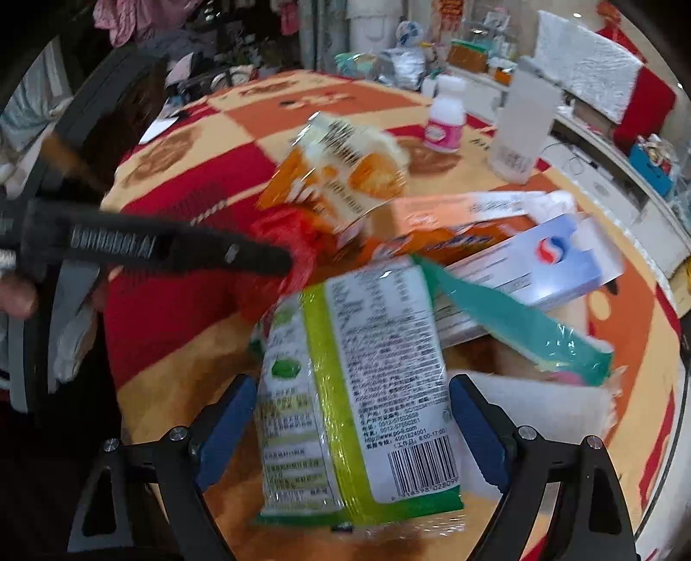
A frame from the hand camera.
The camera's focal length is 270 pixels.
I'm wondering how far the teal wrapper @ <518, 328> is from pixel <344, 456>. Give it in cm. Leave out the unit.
9.2
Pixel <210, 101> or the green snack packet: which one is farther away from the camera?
pixel <210, 101>
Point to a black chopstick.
Not visible
